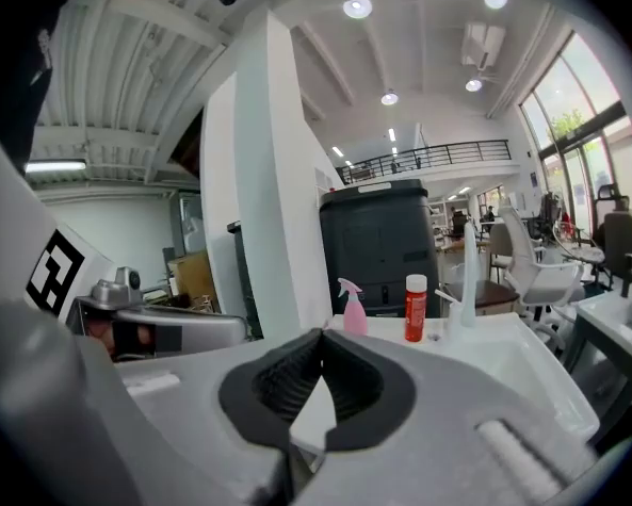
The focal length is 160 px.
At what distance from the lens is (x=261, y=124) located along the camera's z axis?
45.7 cm

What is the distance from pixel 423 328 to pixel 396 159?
632.0 cm

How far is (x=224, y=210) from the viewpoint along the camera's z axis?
1.237 m

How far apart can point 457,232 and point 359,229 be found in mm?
5090

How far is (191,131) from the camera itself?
141.7cm

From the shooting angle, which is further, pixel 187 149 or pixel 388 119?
pixel 388 119

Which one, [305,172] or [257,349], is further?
[305,172]

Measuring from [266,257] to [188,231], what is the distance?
5.998ft

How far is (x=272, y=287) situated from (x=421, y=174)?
6.091 metres

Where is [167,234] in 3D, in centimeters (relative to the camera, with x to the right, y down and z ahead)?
(-289.4, -34.7, 249.9)

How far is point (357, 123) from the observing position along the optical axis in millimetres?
4695

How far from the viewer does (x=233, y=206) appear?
1309 millimetres

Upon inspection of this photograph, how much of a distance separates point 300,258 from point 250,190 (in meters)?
0.294

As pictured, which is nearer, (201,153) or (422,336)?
(422,336)

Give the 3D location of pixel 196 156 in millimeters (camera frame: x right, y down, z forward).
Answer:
(-1824, -1474, 1910)

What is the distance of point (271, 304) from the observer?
0.554 m

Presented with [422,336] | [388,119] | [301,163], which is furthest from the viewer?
[388,119]

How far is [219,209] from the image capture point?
47.28 inches

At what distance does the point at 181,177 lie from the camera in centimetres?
242.8

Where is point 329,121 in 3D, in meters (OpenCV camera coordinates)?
(0.484, -4.675, 4.798)

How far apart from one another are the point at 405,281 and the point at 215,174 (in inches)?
62.08

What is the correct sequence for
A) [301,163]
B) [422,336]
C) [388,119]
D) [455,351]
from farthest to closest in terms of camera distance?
[388,119]
[301,163]
[422,336]
[455,351]

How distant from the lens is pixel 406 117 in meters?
4.148
